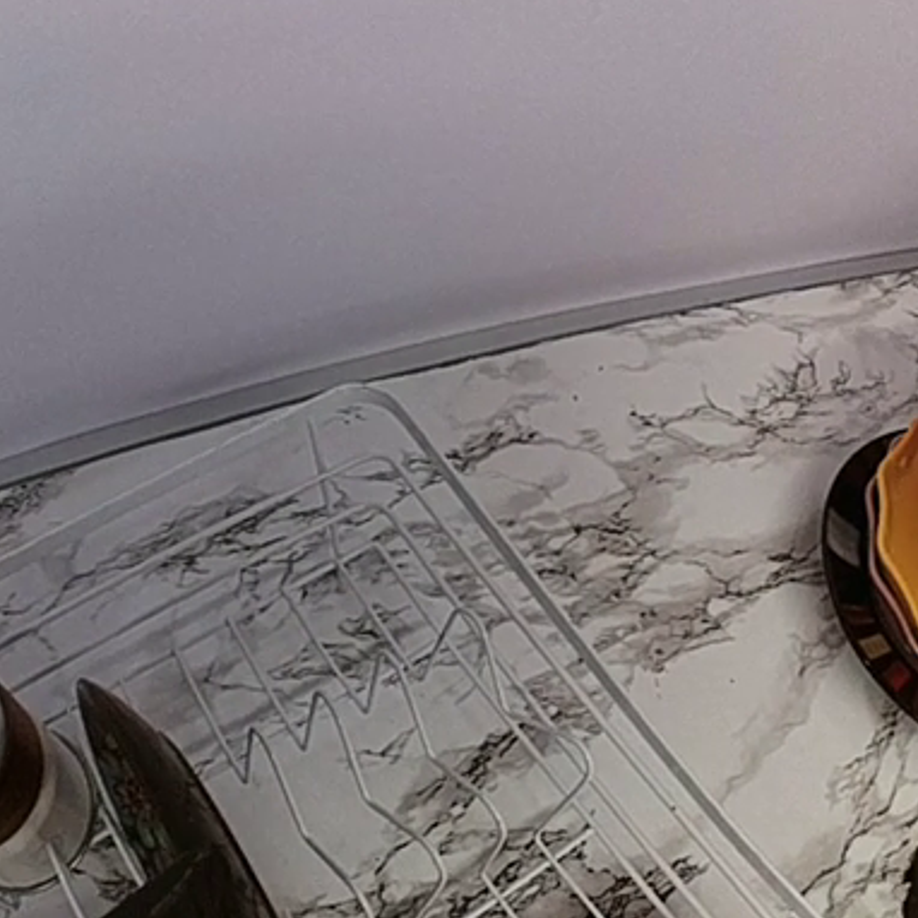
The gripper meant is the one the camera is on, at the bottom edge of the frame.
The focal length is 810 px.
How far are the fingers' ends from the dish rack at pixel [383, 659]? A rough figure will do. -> 12 inches
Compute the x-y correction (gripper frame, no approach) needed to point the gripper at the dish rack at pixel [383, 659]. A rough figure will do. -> 3 inches to the left, then 6 inches down
